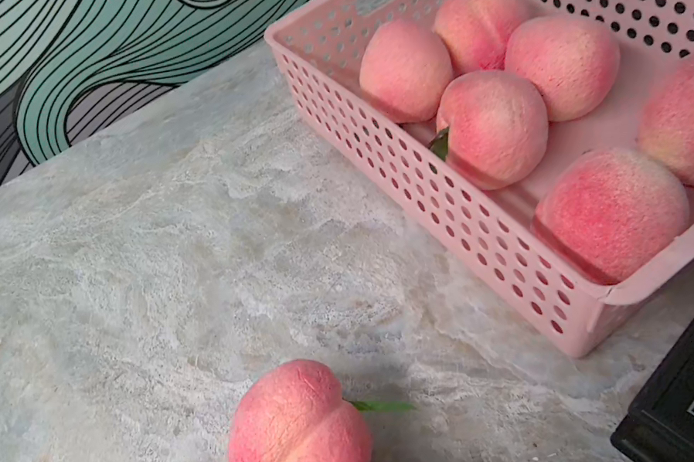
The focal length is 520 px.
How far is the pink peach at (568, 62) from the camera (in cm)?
35.6
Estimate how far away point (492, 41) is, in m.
0.410
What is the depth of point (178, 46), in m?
0.609
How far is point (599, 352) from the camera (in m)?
0.305
